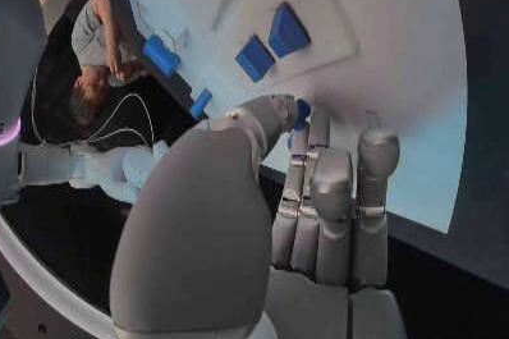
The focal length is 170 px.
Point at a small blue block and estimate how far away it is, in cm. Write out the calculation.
Position in the image: (288, 33)
Opposite edges: (275, 11), (295, 51)
Apparent size = sqrt((295 - 275)**2 + (51 - 11)**2) = 45 px
Actual size ~ 2.1 cm
Distance = focal length * actual size / apparent size = 170 * 2.1 / 45 = 7.9 cm
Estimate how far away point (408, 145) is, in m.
0.091
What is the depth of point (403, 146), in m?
0.095
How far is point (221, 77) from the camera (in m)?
0.205
